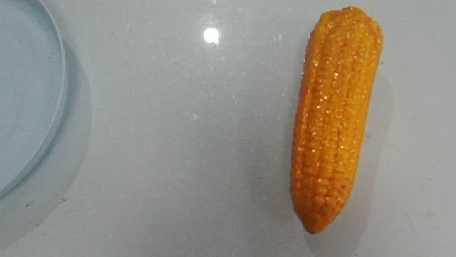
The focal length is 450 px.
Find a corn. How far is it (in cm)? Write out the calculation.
Pixel: (344, 47)
Opposite edges: (306, 230), (352, 7)
Size in pixels = sqrt((352 - 306)^2 + (230 - 7)^2) = 228 px
Actual size ≈ 13.6 cm
Depth = focal length * actual size / size in pixels = 450 * 13.6 / 228 = 26.8 cm
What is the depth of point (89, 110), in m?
0.308
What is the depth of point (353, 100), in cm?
25.7
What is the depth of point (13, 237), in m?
0.290
